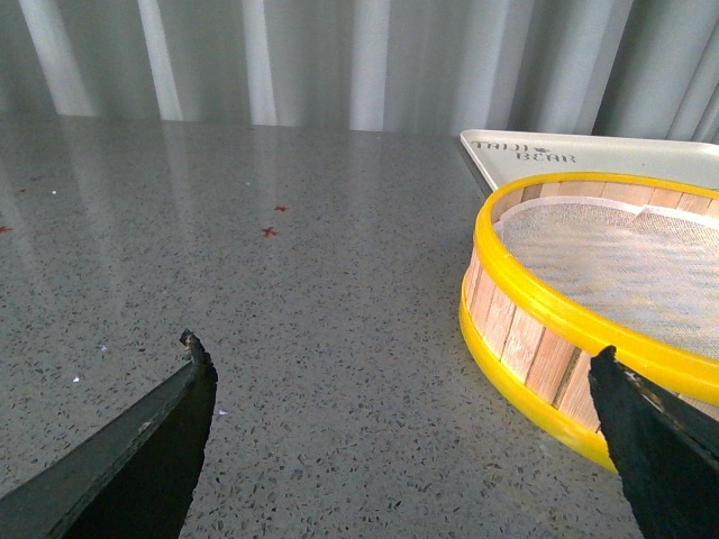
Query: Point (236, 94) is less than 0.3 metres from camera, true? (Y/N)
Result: N
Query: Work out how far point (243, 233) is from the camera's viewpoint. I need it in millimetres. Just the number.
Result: 377
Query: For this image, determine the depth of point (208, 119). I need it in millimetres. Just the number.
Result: 685
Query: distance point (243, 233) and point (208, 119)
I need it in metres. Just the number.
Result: 0.39
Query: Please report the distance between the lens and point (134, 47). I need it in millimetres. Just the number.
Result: 631
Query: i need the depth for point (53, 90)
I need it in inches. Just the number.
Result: 26
